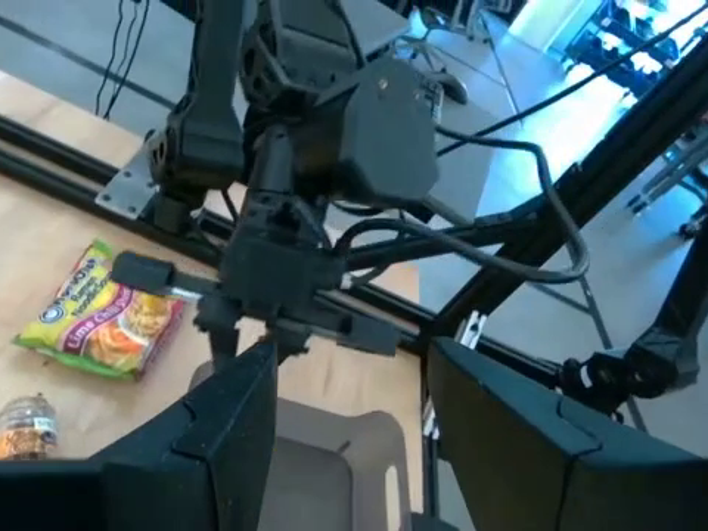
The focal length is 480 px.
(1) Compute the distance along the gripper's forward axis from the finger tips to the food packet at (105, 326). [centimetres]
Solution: It's 28.1 cm.
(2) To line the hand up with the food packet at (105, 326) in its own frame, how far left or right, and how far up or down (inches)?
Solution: Go 7.3 in left and 5.3 in down.
